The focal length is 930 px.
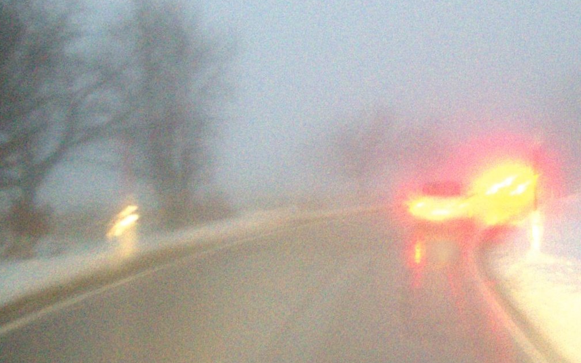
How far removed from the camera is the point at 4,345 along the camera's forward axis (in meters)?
8.28

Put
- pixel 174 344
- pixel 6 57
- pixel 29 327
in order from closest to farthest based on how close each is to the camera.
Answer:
pixel 174 344, pixel 29 327, pixel 6 57

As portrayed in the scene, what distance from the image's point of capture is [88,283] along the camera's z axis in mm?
12691

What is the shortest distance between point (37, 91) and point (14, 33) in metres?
3.34

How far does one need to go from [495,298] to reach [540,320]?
69.5 inches

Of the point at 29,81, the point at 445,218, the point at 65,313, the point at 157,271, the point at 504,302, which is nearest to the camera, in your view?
the point at 65,313

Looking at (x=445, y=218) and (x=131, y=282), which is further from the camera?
(x=445, y=218)

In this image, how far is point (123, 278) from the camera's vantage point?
1319cm

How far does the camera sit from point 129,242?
53.0 ft

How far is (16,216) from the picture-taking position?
60.1 feet

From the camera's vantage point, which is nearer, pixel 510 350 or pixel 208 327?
pixel 510 350

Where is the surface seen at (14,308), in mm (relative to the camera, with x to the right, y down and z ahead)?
(-3041, 1338, 10509)

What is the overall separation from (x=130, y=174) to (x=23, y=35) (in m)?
4.90

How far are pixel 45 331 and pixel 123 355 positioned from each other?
4.78ft

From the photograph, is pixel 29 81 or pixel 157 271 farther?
pixel 29 81

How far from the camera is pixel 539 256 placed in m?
15.0

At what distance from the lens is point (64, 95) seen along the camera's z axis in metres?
19.7

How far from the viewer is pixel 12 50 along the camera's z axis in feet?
52.4

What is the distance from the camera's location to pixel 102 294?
1162cm

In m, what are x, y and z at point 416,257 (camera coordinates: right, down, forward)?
(3.64, 2.08, 26.57)

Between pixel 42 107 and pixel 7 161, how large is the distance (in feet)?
12.7

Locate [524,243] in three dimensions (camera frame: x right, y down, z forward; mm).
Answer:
(3883, 977, 15202)

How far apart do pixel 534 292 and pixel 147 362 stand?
6.14 metres
